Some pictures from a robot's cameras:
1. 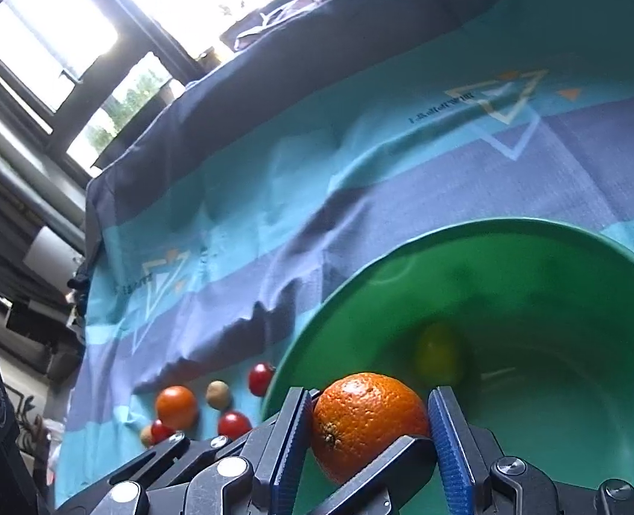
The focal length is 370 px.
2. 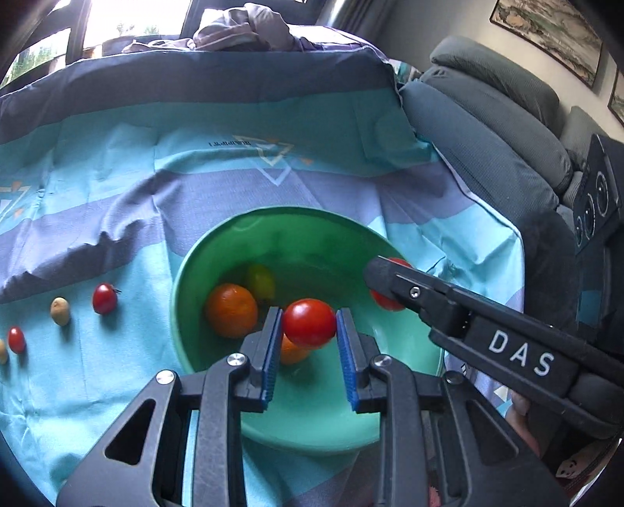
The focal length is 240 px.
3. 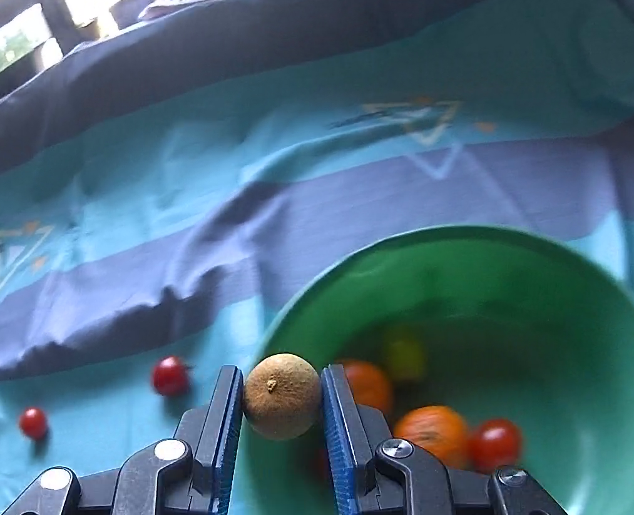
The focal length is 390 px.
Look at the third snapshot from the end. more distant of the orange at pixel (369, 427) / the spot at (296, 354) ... The spot at (296, 354).
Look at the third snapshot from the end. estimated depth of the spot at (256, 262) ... 45.5 centimeters.
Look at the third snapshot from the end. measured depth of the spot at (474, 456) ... 7.2 centimeters.
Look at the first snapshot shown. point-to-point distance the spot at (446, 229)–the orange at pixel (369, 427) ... 12.5 centimeters.
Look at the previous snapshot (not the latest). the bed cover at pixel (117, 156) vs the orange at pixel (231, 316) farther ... The bed cover.
